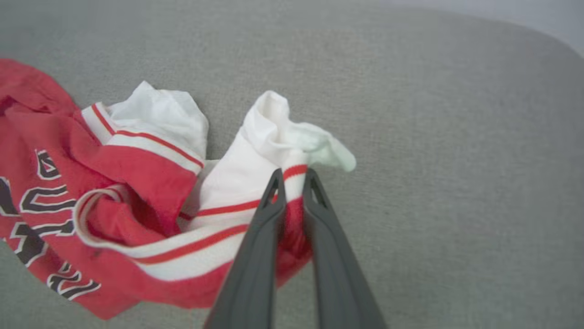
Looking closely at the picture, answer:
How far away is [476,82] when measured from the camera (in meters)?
0.224

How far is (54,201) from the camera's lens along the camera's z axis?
0.536 feet

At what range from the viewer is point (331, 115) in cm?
20.7

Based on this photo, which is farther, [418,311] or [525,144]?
[525,144]

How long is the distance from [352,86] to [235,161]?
15.1 cm

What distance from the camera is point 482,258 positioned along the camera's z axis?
167mm

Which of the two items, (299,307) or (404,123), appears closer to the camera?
(299,307)

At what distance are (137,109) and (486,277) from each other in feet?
1.040

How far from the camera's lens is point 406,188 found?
0.602 ft

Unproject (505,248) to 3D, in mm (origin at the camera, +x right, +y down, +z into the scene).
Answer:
(170, 68, 169)

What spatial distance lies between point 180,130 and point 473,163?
0.252 meters

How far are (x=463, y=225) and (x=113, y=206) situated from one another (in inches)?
9.79

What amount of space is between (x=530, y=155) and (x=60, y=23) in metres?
0.551

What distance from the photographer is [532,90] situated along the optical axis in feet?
0.735

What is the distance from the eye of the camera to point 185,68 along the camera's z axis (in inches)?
9.05

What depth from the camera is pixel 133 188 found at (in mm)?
141

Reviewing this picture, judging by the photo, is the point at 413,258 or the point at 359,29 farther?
the point at 359,29

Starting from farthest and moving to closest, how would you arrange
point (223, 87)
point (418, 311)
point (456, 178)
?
point (223, 87), point (456, 178), point (418, 311)

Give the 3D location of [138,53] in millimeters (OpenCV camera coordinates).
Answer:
(-167, -120, 240)

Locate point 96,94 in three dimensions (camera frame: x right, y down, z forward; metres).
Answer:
(-0.197, -0.069, 0.220)

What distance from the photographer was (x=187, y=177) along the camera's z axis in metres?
0.145

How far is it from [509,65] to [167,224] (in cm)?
36.5

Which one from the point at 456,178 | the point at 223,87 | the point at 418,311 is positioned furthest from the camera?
the point at 223,87
